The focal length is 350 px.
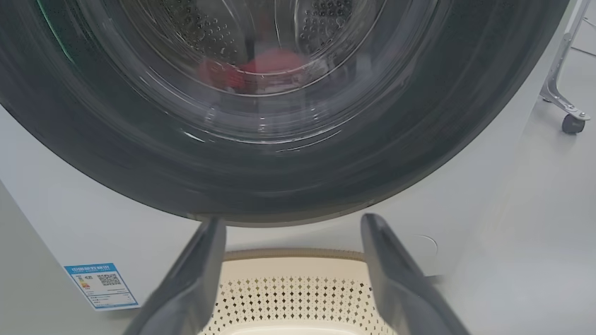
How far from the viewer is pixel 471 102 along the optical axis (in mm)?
290

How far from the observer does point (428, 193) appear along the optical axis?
406 mm

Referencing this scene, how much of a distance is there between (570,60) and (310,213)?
60.04 inches

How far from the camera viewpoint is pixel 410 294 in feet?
0.224

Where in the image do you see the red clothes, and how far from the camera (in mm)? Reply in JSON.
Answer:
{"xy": [266, 67], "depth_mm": 371}

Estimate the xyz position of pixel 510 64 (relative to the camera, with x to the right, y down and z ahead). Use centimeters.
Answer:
(16.7, -8.1, 27.2)

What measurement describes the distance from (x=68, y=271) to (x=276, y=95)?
0.337 metres

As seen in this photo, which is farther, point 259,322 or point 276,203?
point 259,322

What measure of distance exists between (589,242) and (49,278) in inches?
36.93

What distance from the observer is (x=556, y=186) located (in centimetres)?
75.1

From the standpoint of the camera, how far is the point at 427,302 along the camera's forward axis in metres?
0.067

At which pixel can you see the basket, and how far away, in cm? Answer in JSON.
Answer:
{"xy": [295, 299], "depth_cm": 45.5}

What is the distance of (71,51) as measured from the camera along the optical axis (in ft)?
0.863

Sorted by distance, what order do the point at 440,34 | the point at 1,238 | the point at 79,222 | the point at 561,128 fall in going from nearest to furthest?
the point at 440,34 → the point at 79,222 → the point at 1,238 → the point at 561,128

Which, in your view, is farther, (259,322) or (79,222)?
(259,322)

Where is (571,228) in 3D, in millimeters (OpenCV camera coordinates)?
(518, 117, 654)

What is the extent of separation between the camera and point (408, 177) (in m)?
0.326

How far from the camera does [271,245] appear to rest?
428 millimetres

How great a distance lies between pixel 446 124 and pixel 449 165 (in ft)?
0.323

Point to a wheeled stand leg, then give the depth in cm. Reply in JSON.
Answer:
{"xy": [570, 119], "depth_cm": 91.4}
